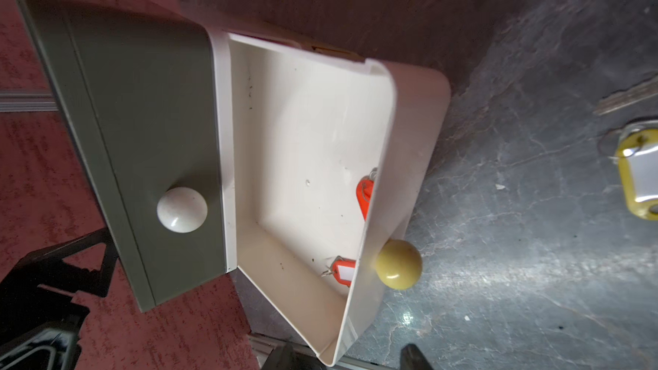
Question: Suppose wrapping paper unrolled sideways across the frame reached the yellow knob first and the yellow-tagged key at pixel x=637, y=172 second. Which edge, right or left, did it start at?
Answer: left

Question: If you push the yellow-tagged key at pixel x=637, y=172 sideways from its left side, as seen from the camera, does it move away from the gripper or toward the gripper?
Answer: away from the gripper

